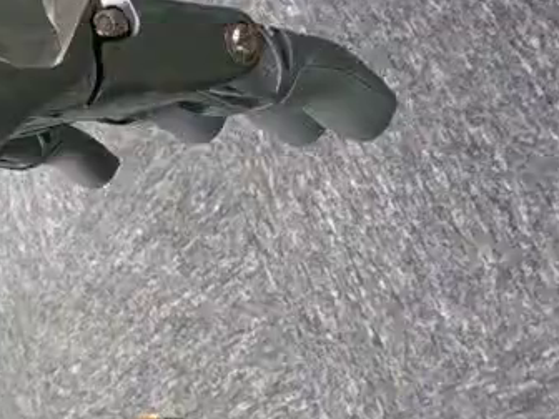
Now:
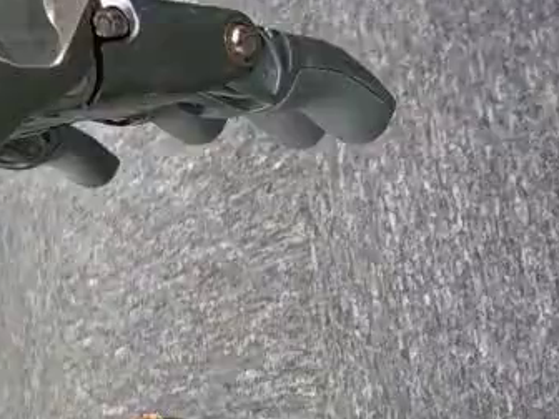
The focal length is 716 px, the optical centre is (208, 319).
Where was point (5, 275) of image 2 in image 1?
out of view
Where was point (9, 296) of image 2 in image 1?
[0, 406]
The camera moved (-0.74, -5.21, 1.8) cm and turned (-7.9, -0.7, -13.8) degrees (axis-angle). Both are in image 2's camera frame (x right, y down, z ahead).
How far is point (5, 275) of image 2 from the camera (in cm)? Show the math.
Same point in image 1: out of view, so can't triangulate
Estimated depth ≈ 93.4 cm
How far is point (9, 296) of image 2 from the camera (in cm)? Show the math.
Same point in image 1: (0, 406)
Lens distortion: small
Corrected for the turn = (0, 406) rotated by (7.9, 0.7, 13.8) degrees = (7, 257)
Disparity in y = 257 - 296 = -39 px
Pixels from centre = 257 - 319 = -62 px
Depth = (focal length · move down - pixels from centre · move ahead) / disparity = (716 · (-5.21) - (-62) · 1.8) / (-39) = (-3730.36 - (-111.6)) / (-39) = -3618.76 / (-39) = 92.8 cm
